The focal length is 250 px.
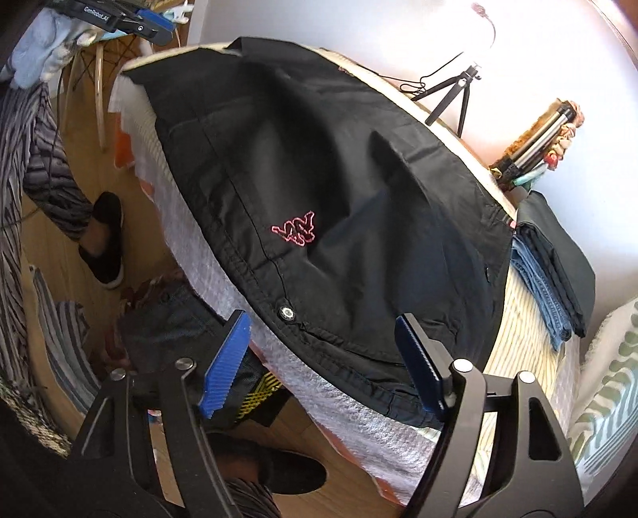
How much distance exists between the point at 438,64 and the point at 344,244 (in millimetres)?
624

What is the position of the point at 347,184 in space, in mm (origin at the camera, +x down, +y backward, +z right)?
(-61, -210, 25)

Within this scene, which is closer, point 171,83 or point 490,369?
point 490,369

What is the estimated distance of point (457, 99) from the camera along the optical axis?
0.469m

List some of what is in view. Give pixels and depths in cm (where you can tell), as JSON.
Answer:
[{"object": "pillow", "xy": [610, 371]}, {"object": "button", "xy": [287, 313], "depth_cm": 13.7}]

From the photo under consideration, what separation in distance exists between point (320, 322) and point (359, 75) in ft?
1.840

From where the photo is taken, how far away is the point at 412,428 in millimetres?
142

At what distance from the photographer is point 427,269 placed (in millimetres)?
196

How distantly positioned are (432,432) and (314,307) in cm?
13.6

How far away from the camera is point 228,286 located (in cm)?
19.3

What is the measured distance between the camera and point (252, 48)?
342 millimetres

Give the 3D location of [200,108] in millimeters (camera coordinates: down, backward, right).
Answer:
(-164, -220, -134)

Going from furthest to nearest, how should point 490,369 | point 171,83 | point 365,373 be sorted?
point 171,83, point 490,369, point 365,373

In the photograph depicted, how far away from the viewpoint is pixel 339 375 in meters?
0.120

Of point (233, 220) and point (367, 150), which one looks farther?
point (367, 150)

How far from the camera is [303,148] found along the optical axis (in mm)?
221

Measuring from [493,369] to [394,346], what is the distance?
0.476 feet

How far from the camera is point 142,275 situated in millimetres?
453
